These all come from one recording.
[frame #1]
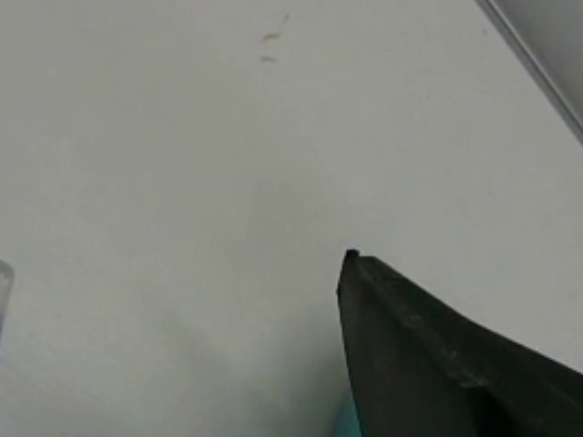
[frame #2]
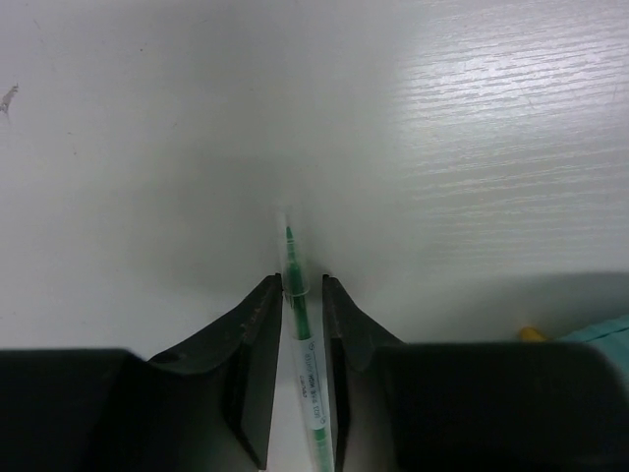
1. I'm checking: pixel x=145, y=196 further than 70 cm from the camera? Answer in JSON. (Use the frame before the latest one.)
{"result": false}
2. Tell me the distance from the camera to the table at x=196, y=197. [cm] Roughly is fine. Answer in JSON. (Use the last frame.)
{"result_cm": 14}
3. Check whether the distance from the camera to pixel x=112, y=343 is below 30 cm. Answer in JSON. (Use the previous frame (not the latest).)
{"result": false}
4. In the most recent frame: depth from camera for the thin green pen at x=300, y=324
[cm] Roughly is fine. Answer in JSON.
{"result_cm": 16}
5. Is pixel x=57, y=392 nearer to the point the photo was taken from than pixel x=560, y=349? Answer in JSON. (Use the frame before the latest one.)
{"result": true}
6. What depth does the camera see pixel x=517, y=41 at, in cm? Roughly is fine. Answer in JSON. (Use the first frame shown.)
{"result_cm": 78}
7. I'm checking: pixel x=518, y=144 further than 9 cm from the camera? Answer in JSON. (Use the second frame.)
{"result": true}
